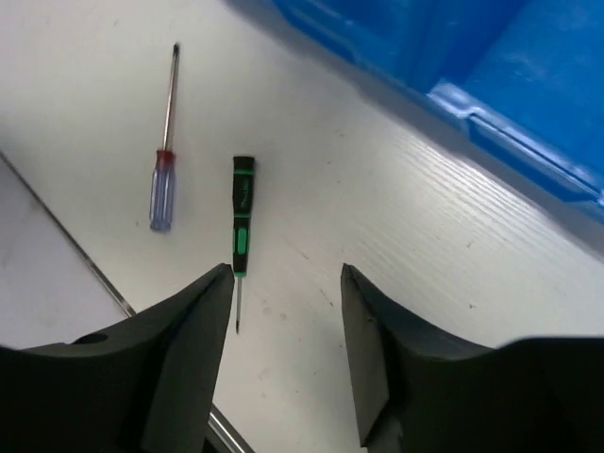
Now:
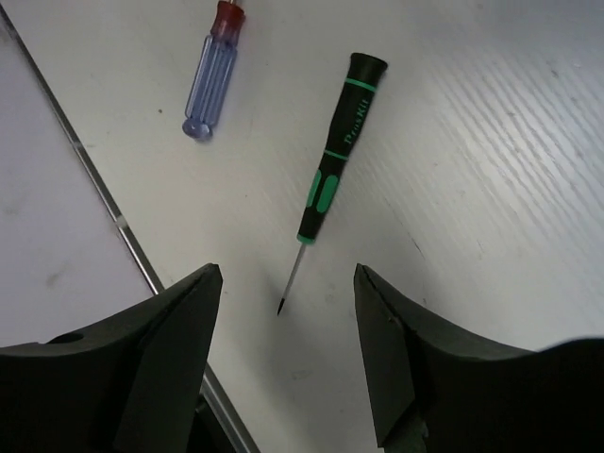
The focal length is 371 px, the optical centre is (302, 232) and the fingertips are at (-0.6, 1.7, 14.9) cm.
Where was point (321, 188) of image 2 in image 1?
[237, 237]
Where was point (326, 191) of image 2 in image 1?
[240, 239]
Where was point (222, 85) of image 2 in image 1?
[169, 196]
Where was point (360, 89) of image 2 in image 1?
[243, 175]
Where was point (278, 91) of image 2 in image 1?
[203, 191]
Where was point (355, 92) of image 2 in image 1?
[239, 178]
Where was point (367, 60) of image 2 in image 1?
[241, 159]
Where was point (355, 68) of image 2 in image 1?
[236, 165]
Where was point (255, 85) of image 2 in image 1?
[189, 191]
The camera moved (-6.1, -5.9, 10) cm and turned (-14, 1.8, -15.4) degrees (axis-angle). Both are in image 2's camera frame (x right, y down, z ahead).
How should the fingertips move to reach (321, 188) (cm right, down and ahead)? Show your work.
In image 1: (237, 237)
Lens distortion: small
Without the rotation = (237, 237) rotated by (14, -1.8, 15.4) degrees = (236, 126)
Shift in x = 236 − 321 = -85 px
Pixels from centre = 236 − 302 = -66 px
Depth = (focal length × move right − pixels from centre × move ahead) ÷ shift = (371 × (-6.1) − (-66) × 10) ÷ (-85) = (-2263.1 − (-660)) ÷ (-85) = -1603.1 ÷ (-85) = 18.9 cm
Right of the camera = (x − centre x) × depth ÷ focal length = (321 − 302) × 18.9 ÷ 371 = 1.0 cm
Down from the camera = (y − centre y) × depth ÷ focal length = (188 − 232) × 18.9 ÷ 371 = -2.2 cm
From the fingertips = (right, down, depth) − fingertips = (1.0, -2.2, 18.9) − (-0.6, 1.7, 14.9) = (1.6, -3.9, 4.0) cm
Is that point where the fingertips would close? no
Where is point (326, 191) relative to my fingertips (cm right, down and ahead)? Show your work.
In image 1: (240, 239)
Lens distortion: small
Without the rotation = (240, 239) rotated by (14, -1.8, 15.4) degrees = (239, 129)
Shift in x = 239 − 326 = -87 px
Pixels from centre = 239 − 302 = -63 px
Depth = (focal length × move right − pixels from centre × move ahead) ÷ shift = (371 × (-6.1) − (-63) × 10) ÷ (-87) = (-2263.1 − (-630)) ÷ (-87) = -1633.1 ÷ (-87) = 18.8 cm
Right of the camera = (x − centre x) × depth ÷ focal length = (326 − 302) × 18.8 ÷ 371 = 1.2 cm
Down from the camera = (y − centre y) × depth ÷ focal length = (191 − 232) × 18.8 ÷ 371 = -2.1 cm
From the fingertips = (right, down, depth) − fingertips = (1.2, -2.1, 18.8) − (-0.6, 1.7, 14.9) = (1.8, -3.8, 3.9) cm
Is that point where the fingertips would close? no
